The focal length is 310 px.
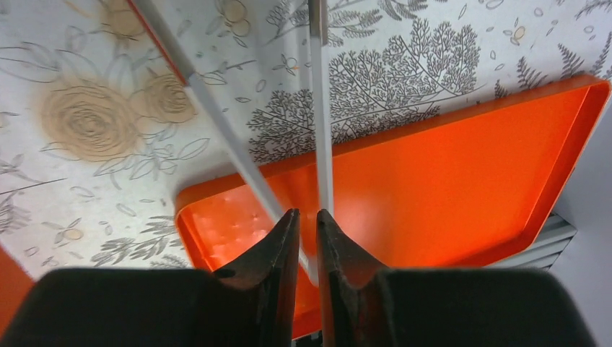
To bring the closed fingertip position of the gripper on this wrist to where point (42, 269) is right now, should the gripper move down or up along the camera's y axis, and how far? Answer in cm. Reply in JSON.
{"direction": "down", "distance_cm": 4.0}

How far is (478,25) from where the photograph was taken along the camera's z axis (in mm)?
184

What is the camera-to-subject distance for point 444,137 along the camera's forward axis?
22.4cm

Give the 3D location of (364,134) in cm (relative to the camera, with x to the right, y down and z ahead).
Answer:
(3.7, -2.8, 20.6)

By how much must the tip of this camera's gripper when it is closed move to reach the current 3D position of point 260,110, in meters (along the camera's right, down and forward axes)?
(-0.027, -0.056, 0.026)

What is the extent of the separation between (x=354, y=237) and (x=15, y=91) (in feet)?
0.75

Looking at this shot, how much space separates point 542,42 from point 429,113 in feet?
0.28

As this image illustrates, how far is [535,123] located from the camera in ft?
0.81

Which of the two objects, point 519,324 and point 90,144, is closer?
point 519,324

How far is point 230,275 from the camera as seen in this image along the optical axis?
0.235ft

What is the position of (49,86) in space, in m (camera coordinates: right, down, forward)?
(-0.117, -0.041, 0.139)

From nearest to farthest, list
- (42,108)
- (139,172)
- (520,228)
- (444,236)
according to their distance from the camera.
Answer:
(42,108)
(139,172)
(444,236)
(520,228)

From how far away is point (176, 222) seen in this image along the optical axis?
18.7cm

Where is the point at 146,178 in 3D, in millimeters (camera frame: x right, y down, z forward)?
(-94, 1, 179)

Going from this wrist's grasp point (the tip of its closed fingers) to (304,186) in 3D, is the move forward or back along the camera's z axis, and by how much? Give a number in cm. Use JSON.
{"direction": "forward", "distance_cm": 6.2}

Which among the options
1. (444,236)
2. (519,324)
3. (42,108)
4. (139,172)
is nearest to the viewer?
(519,324)

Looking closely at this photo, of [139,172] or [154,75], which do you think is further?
[139,172]

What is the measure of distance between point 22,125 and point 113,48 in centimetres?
5.8

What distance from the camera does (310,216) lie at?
9.12 inches

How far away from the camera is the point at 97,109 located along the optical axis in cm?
15.0

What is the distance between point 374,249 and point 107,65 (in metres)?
0.24

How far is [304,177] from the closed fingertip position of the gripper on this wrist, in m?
0.06

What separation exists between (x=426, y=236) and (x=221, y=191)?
8.10 inches

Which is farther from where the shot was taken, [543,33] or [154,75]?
[543,33]

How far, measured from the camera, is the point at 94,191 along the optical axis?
17.5 centimetres

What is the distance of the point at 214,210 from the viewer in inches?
8.00

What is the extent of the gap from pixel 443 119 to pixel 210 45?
15.1cm
